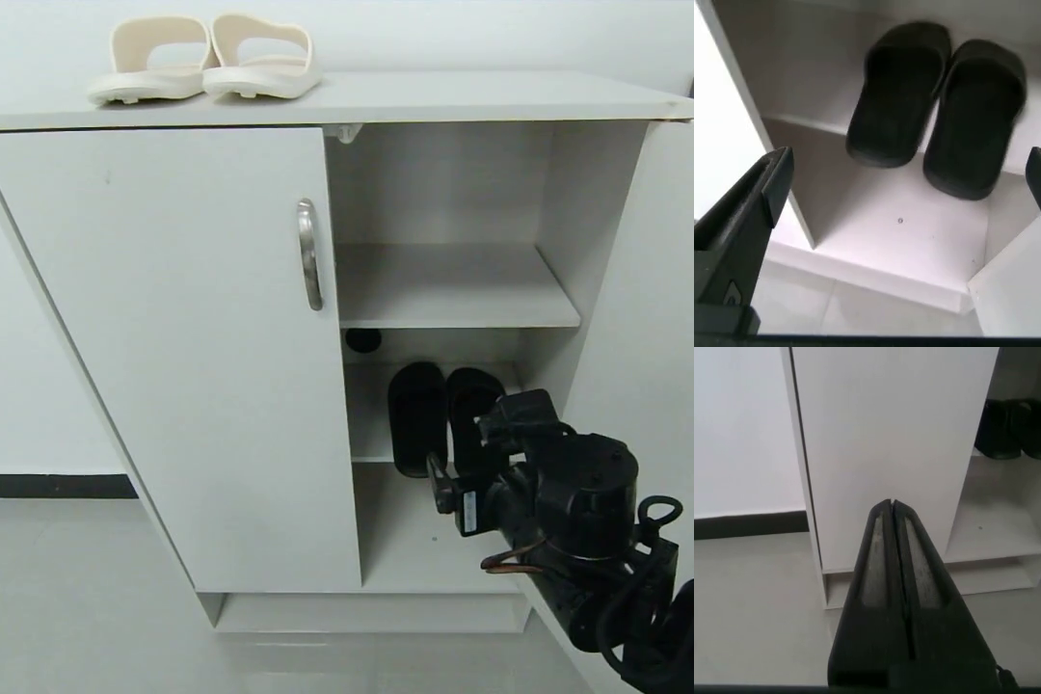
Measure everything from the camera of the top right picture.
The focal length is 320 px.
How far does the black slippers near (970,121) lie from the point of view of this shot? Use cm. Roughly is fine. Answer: about 32 centimeters
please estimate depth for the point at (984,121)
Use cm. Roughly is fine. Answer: about 32 centimeters
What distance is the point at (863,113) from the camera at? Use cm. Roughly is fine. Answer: about 34 centimeters
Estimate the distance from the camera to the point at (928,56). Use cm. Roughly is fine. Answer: about 37 centimeters
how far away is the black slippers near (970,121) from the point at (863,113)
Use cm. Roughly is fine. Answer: about 11 centimeters
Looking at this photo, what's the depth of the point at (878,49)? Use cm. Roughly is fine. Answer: about 38 centimeters
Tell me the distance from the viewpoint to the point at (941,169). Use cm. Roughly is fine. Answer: about 30 centimeters
